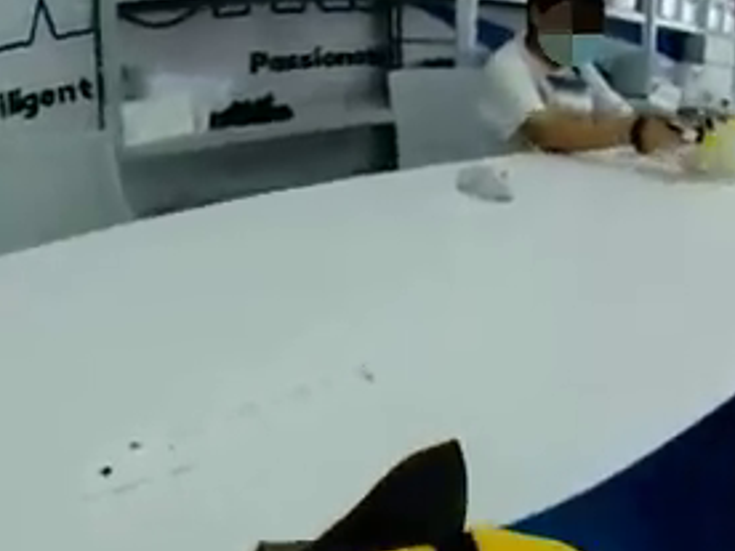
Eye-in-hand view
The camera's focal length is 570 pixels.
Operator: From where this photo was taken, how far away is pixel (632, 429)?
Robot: 38.3 centimetres
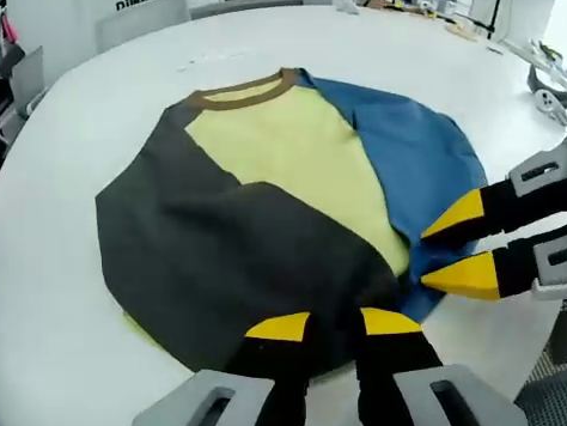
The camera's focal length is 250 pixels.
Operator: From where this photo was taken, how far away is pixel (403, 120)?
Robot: 20.9 centimetres
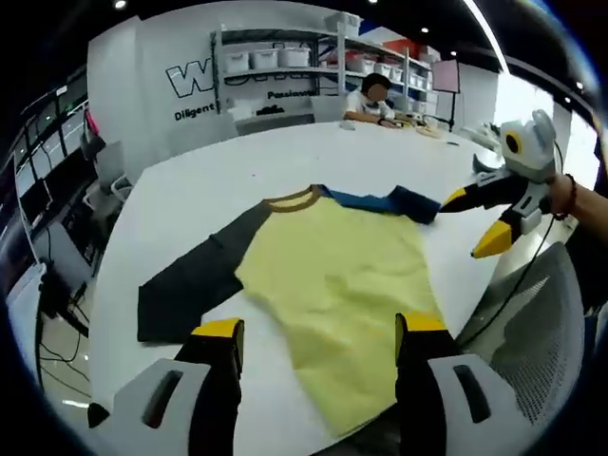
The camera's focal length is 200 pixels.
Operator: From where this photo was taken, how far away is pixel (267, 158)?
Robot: 67.3 centimetres
